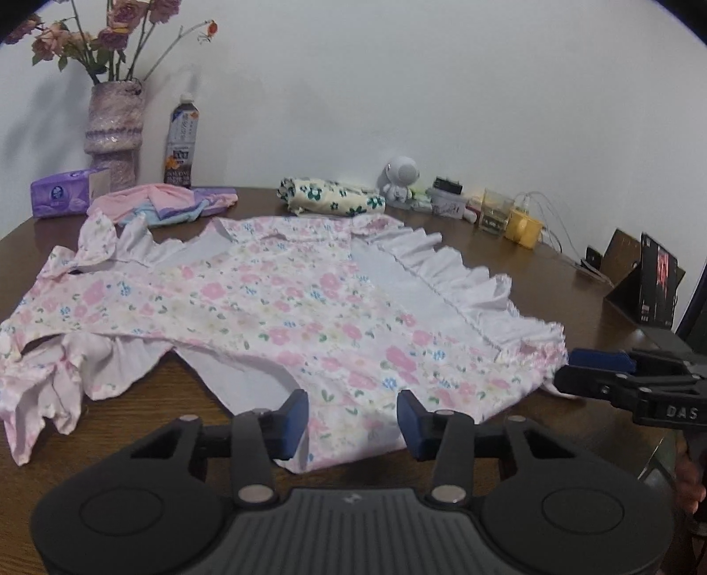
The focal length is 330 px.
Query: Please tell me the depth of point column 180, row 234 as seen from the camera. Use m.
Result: I'd say 0.374 meters.
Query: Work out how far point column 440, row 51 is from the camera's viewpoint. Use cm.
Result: 64.1 centimeters, roughly.
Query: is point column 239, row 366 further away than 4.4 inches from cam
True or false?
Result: True
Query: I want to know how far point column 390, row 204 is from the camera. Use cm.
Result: 79.1 centimeters from the camera.
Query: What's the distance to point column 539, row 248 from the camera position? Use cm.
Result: 82.6 centimeters.
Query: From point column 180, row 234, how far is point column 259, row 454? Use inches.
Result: approx 15.3 inches
